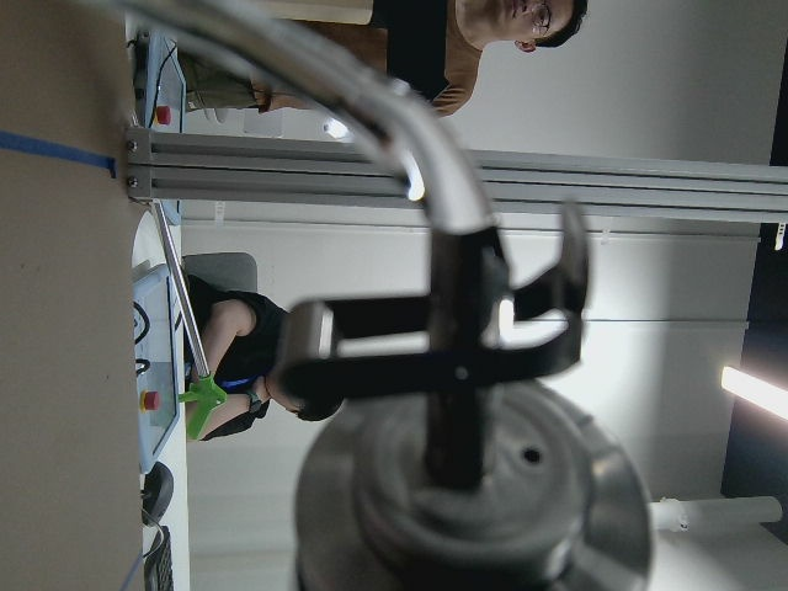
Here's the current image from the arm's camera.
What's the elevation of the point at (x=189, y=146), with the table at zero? It's 62 millimetres up.
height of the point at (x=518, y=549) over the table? It's 228 millimetres up.
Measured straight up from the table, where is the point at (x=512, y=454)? It's 234 millimetres up.
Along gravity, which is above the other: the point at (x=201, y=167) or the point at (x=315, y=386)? The point at (x=315, y=386) is higher.
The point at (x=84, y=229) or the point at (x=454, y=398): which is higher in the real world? It's the point at (x=454, y=398).
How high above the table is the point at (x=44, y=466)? It's 0 millimetres up.
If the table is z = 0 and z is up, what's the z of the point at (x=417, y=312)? It's 209 millimetres up.
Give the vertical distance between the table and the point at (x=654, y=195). It's 533 millimetres up.
